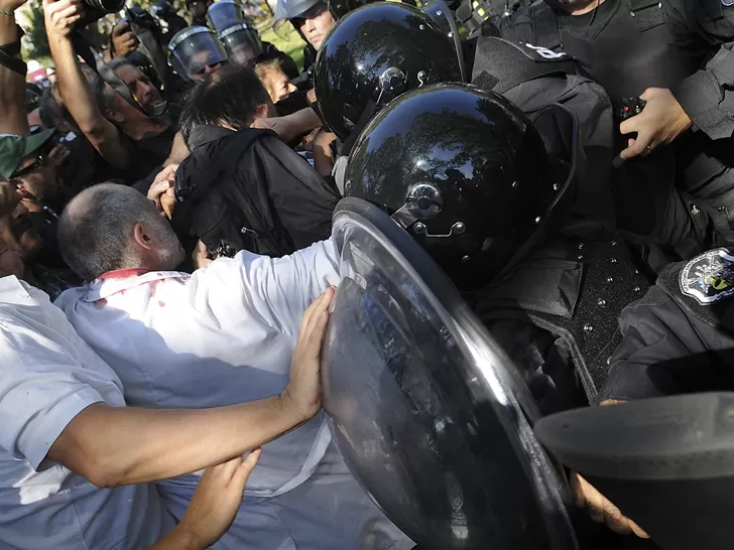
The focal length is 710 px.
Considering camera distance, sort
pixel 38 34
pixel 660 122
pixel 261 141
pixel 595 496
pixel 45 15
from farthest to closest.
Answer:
pixel 38 34, pixel 45 15, pixel 261 141, pixel 660 122, pixel 595 496

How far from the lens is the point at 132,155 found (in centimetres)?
448

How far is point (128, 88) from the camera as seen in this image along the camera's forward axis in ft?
16.7

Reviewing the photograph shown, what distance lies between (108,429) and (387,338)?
0.62m

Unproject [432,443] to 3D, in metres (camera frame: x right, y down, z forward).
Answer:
(0.10, 0.27, 1.14)

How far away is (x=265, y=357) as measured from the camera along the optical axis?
79.1 inches

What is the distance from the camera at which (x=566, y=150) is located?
1810mm

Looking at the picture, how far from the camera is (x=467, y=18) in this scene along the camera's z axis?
5430 mm

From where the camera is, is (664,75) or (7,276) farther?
(664,75)

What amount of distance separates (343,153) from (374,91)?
35 centimetres

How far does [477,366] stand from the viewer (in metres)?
1.03

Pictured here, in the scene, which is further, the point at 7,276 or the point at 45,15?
the point at 45,15

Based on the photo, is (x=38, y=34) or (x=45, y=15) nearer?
(x=45, y=15)

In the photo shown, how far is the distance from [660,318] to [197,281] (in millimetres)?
1242

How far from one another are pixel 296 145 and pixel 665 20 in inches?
80.3

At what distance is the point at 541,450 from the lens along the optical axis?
1.02 meters

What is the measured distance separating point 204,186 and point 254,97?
69cm

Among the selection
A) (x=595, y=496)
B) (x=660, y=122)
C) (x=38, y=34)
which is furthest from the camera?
(x=38, y=34)

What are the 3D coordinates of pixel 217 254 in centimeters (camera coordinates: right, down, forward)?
(-65, -9, 308)

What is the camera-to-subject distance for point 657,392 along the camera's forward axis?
148cm

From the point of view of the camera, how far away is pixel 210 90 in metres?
3.36

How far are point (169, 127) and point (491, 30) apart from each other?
2.29 m

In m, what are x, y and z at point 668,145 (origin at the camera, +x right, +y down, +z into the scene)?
(1.08, -0.47, 2.54)
